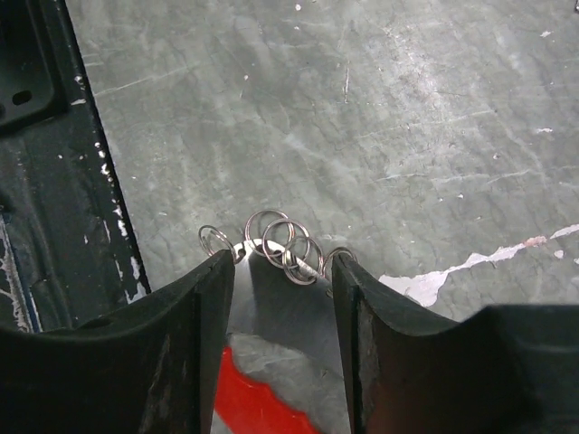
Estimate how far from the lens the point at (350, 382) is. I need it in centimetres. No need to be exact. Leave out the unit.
10
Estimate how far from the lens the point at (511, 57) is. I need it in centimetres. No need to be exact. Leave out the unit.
17
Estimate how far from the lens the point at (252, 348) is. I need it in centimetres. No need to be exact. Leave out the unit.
18
